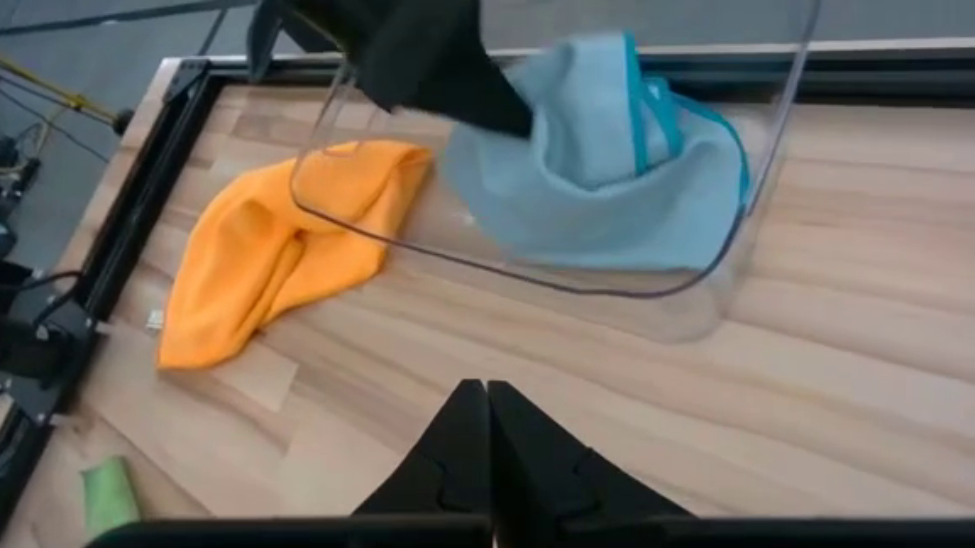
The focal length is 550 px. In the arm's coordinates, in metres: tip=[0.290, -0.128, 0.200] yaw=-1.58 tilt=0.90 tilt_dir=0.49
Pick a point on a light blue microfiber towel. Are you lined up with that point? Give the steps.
Light blue microfiber towel: pixel (616, 193)
Spot straight below the gripper: (679, 483)
Gap right in the image ≈ 0.000 m
Gap up in the image ≈ 0.143 m
Image right, in the arm's axes = (cos(yaw), sin(yaw)) = (cos(-1.58), sin(-1.58)) = (-0.009, -1.000)
Image up, in the arm's axes = (-sin(yaw), cos(yaw)) = (1.000, -0.009)
Move = gap right * image right + gap up * image up = 0.000 * (-0.009, -1.000) + 0.143 * (1.000, -0.009) = (0.143, -0.001) m
Target = tip + move = (0.290, -0.128) + (0.143, -0.001) = (0.433, -0.129) m
Distance to move = sqrt(0.143^2 + (-0.001)^2) = 0.143 m
Lined up (within 0.02 m)? 0.143 >= 0.02, so no
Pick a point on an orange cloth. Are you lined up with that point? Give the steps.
Orange cloth: pixel (273, 259)
Spot straight below the gripper: (679, 483)
Gap right in the image ≈ -0.286 m
Gap up in the image ≈ 0.191 m
Image right, in the arm's axes = (cos(yaw), sin(yaw)) = (cos(-1.58), sin(-1.58)) = (-0.009, -1.000)
Image up, in the arm's axes = (-sin(yaw), cos(yaw)) = (1.000, -0.009)
Move = gap right * image right + gap up * image up = -0.286 * (-0.009, -1.000) + 0.191 * (1.000, -0.009) = (0.194, 0.284) m
Target = tip + move = (0.290, -0.128) + (0.194, 0.284) = (0.484, 0.156) m
Distance to move = sqrt(0.194^2 + 0.284^2) = 0.344 m
Lined up (within 0.02 m)? 0.344 >= 0.02, so no
